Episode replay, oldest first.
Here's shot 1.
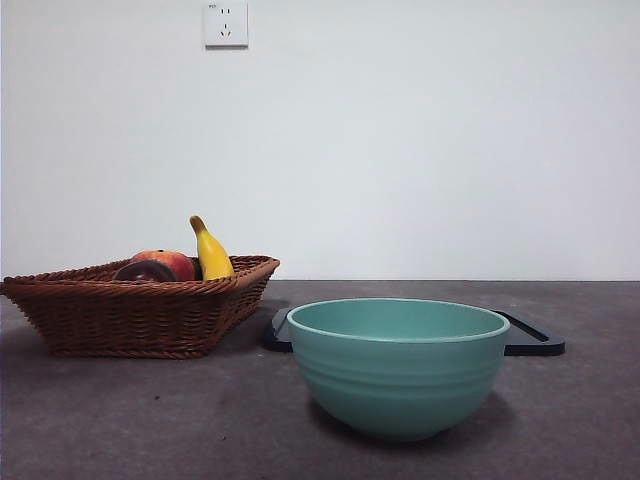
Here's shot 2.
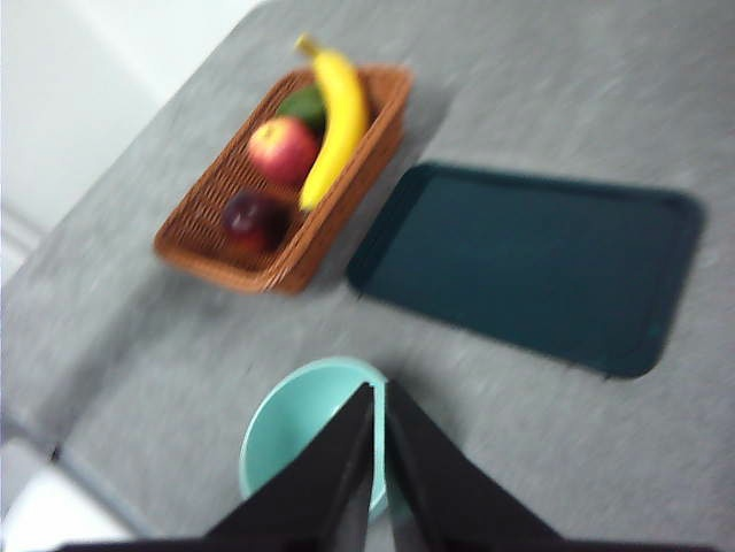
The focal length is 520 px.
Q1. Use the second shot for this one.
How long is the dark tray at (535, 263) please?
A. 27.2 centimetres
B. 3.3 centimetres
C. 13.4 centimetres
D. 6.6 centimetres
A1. A

